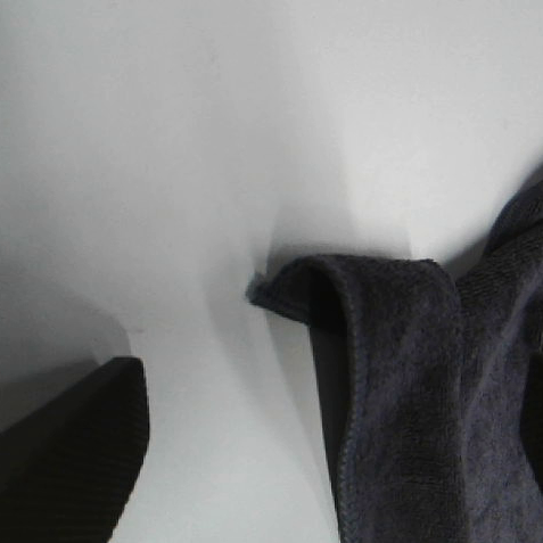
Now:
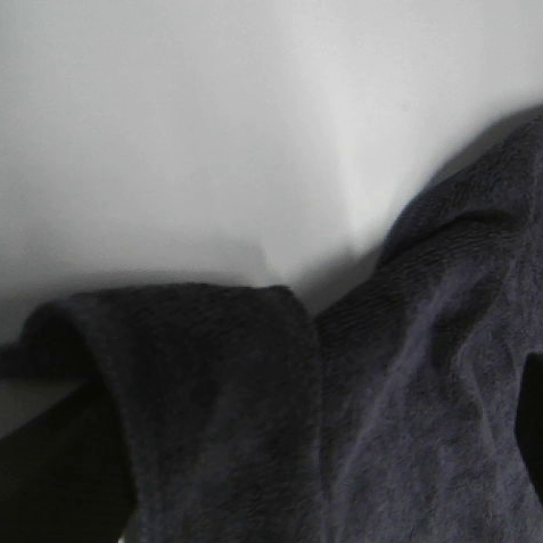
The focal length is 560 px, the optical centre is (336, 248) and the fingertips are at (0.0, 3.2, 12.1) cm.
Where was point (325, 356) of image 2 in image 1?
[463, 314]
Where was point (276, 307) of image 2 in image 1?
[433, 273]
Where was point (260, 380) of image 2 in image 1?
[427, 325]
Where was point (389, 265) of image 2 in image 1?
[499, 250]
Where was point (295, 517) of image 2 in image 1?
[444, 435]
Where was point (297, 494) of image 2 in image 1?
[445, 418]
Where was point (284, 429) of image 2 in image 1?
[436, 367]
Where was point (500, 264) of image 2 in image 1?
out of view
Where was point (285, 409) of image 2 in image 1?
[438, 350]
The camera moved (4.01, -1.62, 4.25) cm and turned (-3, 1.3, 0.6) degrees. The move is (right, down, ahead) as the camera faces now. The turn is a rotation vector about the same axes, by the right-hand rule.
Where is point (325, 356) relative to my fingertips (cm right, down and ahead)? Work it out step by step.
In image 1: (463, 314)
Lens distortion: small
Without the rotation = (463, 314) rotated by (3, -1.3, -0.6) degrees = (450, 283)
Shift in x = 450 - 325 = 125 px
Pixels from centre = 450 - 336 = 114 px
Depth = (focal length * move right - pixels from centre * move ahead) / shift = (560 * 4.01 - 114 * 4.25) / 125 = (2245.6 - 484.5) / 125 = 1761.1 / 125 = 14.1 cm
Right of the camera = (x - centre x) * depth / focal length = (325 - 336) * 14.1 / 560 = -0.3 cm
Down from the camera = (y - centre y) * depth / focal length = (356 - 248) * 14.1 / 560 = 2.7 cm
Offset = (right, down, depth) - fingertips = (-0.3, 2.7, 14.1) - (0.0, 3.2, 12.1) = (-0.3, -0.5, 2.0) cm
Would closing now pinch that exact spot? no
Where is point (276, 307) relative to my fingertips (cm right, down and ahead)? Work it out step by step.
In image 1: (433, 273)
Lens distortion: small
Without the rotation = (433, 273) rotated by (3, -1.3, -0.6) degrees = (420, 243)
Shift in x = 420 - 276 = 144 px
Pixels from centre = 420 - 336 = 84 px
Depth = (focal length * move right - pixels from centre * move ahead) / shift = (560 * 4.01 - 84 * 4.25) / 144 = (2245.6 - 357) / 144 = 1888.6 / 144 = 13.1 cm
Right of the camera = (x - centre x) * depth / focal length = (276 - 336) * 13.1 / 560 = -1.4 cm
Down from the camera = (y - centre y) * depth / focal length = (307 - 248) * 13.1 / 560 = 1.4 cm
Offset = (right, down, depth) - fingertips = (-1.4, 1.4, 13.1) - (0.0, 3.2, 12.1) = (-1.4, -1.8, 1.0) cm
Would closing now pinch that exact spot? no
